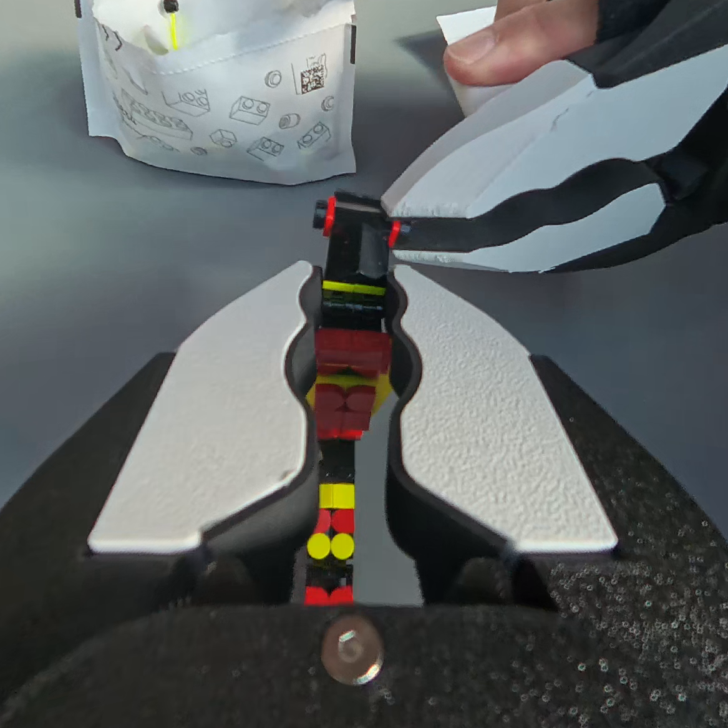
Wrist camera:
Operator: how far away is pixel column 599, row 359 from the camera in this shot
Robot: About 22.8 cm.
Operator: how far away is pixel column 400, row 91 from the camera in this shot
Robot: About 27.6 cm.
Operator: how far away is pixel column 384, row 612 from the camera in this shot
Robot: About 5.6 cm.
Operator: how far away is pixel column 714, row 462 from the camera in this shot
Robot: About 21.6 cm.
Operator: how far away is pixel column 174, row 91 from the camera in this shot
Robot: About 17.3 cm.
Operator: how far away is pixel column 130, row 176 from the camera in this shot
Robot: About 23.8 cm.
